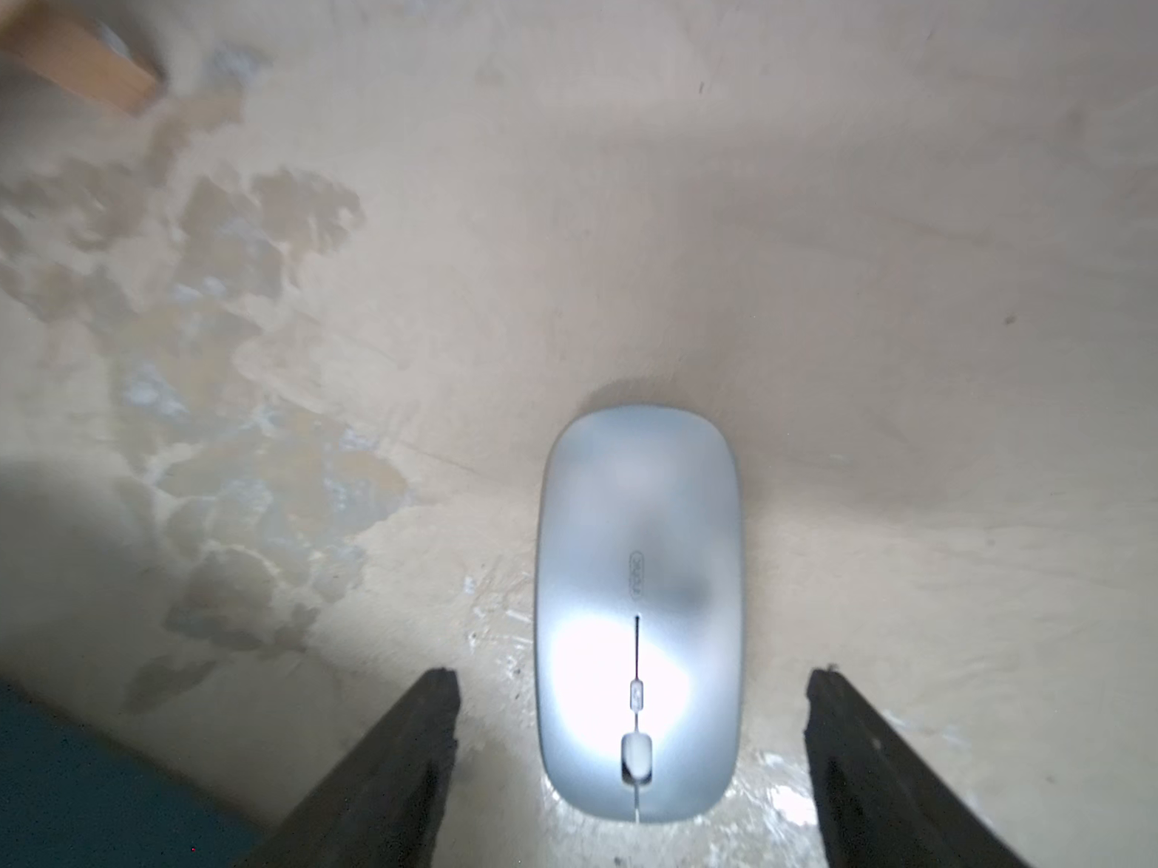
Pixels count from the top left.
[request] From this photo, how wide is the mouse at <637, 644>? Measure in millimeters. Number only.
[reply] 57
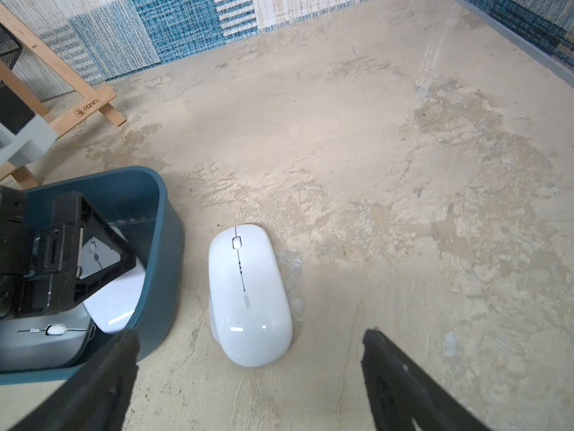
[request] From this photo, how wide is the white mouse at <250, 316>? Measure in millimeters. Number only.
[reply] 59
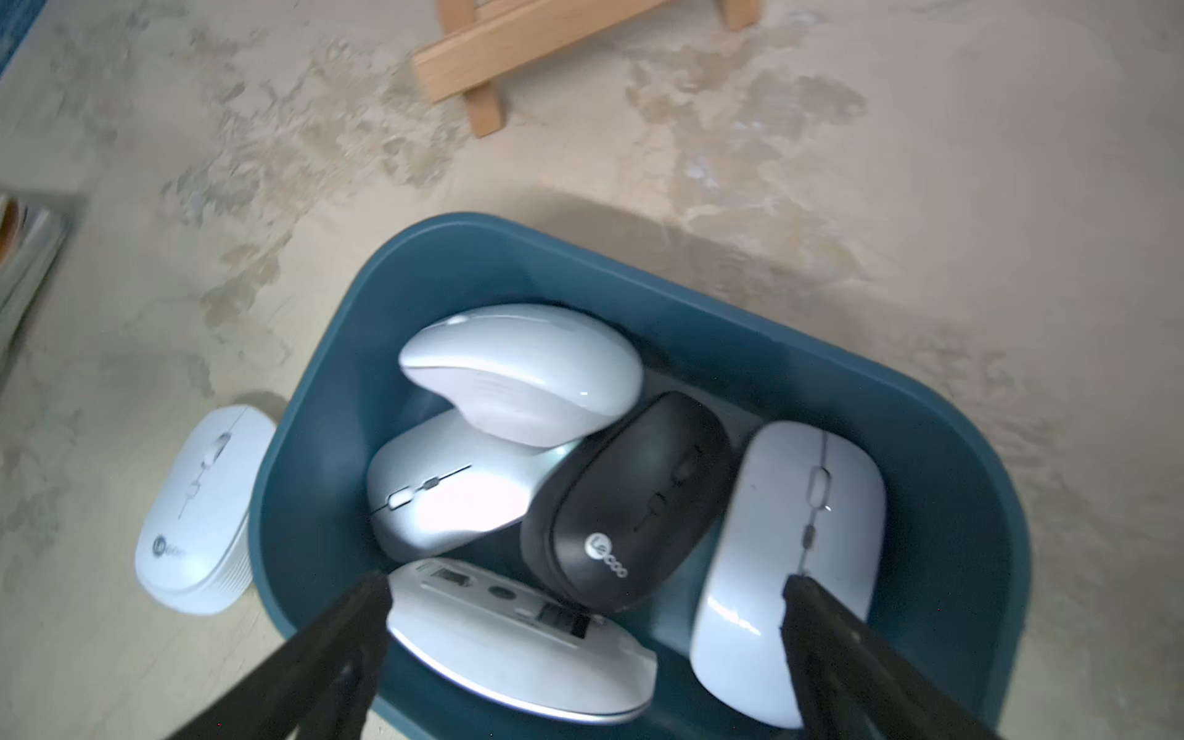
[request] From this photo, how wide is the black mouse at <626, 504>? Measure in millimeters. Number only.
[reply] 60
